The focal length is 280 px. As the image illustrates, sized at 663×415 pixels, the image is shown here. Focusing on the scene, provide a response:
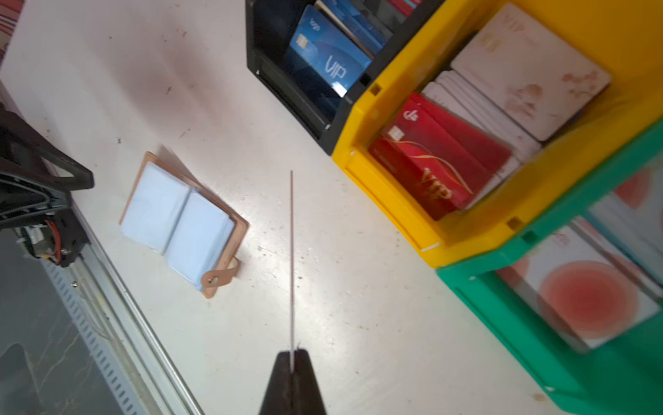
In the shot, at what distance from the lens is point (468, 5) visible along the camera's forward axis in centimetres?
18.3

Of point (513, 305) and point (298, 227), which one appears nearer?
point (513, 305)

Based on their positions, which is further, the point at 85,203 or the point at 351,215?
the point at 85,203

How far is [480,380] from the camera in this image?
10.39 inches

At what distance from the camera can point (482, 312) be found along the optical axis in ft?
0.745

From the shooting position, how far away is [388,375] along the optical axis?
0.282 meters

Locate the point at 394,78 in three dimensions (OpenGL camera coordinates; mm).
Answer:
(39, 78, -188)

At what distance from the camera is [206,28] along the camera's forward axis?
307 millimetres

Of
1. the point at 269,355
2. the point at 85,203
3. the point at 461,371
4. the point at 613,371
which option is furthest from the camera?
the point at 85,203

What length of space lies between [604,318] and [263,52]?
32.3 centimetres

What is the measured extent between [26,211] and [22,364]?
488 millimetres

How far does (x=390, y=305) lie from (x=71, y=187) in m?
0.296

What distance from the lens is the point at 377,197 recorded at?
24.0 centimetres

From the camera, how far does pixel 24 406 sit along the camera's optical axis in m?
0.437

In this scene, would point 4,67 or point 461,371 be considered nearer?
point 461,371

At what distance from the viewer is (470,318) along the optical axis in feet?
0.862

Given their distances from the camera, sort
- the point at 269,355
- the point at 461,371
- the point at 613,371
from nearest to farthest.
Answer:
the point at 613,371
the point at 461,371
the point at 269,355

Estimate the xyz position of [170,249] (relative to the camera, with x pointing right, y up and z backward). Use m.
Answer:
(-0.199, -0.049, -0.321)

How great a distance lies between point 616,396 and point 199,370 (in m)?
0.378

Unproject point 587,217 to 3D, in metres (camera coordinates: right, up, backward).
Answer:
(0.175, -0.007, -0.223)

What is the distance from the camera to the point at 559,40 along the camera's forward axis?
0.220m

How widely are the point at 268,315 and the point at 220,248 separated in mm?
89

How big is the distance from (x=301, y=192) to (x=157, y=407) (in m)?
0.347
